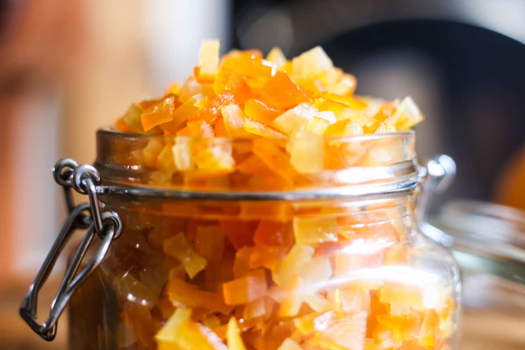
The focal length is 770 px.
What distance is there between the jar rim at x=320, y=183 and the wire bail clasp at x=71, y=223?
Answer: ~78 millimetres.
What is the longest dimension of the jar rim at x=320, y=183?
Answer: ~87 millimetres.
